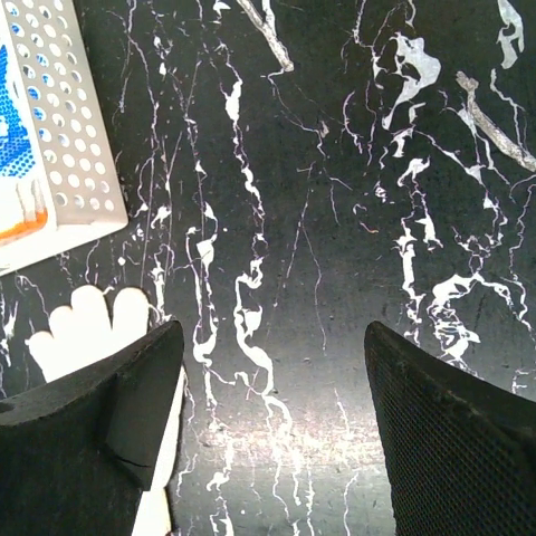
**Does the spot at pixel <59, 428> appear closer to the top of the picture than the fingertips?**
no

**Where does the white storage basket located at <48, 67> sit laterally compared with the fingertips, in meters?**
0.163m left

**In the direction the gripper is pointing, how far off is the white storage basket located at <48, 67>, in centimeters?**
about 22.8cm

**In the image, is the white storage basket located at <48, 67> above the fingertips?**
yes

